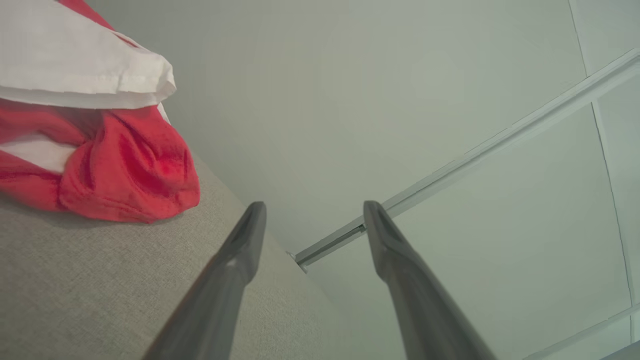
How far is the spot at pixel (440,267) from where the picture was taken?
The spot at pixel (440,267) sits about 0.799 m away.

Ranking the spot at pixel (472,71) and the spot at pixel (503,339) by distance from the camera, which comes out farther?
The more distant is the spot at pixel (503,339).

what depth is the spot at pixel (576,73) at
I'd estimate 0.560 m.

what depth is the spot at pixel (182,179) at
About 0.230 m from the camera.

